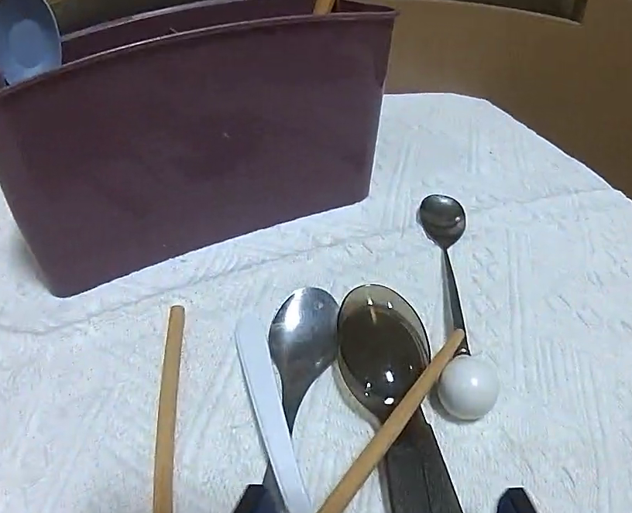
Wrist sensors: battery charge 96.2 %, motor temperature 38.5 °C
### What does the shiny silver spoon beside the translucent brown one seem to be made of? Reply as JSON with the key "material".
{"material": "metal"}

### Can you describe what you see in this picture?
A maroon bin stands on a white textured cloth, with several spoons, wooden sticks, a pale plastic-looking handle and a white ball lying in front of it.

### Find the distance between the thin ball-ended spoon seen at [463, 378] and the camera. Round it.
0.13 metres

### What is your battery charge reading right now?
96.2 %

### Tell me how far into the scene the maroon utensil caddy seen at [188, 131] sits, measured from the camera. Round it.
0.18 metres

